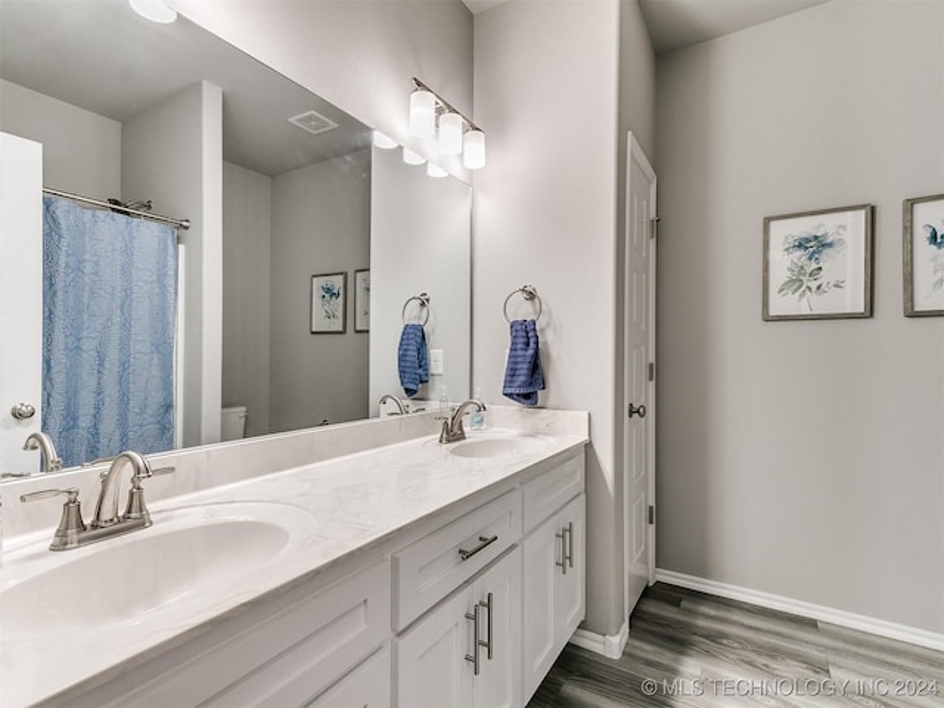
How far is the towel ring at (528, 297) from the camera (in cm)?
210.7
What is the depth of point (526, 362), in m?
2.021
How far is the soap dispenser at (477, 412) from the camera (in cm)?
214.6
